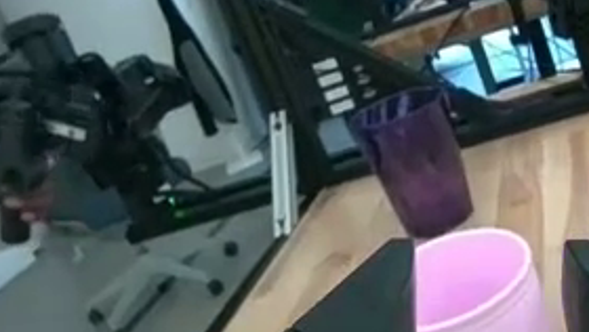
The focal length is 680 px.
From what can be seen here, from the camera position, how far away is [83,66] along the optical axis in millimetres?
870

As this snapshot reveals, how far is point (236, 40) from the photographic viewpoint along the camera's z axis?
0.809m

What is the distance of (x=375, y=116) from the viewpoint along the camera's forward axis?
61.5 centimetres

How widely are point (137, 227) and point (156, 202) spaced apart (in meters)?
0.040

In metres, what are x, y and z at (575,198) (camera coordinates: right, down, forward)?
(0.231, 0.027, 0.535)

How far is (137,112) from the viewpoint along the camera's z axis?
934 mm

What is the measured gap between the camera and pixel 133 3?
15.040ft

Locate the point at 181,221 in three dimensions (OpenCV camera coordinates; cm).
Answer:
(-13.8, 7.1, 93.5)

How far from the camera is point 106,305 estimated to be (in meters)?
3.284

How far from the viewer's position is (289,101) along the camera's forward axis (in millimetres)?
817

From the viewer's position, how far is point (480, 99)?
0.747 metres

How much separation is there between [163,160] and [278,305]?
40.1 cm

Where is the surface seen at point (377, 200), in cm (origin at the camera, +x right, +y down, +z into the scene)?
(9.0, 3.7, 73.0)

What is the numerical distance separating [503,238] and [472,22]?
1461mm

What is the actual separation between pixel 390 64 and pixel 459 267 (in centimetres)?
43.7

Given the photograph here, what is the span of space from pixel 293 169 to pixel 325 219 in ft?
0.281

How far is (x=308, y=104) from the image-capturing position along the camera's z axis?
828 mm

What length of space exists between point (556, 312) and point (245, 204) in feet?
1.768
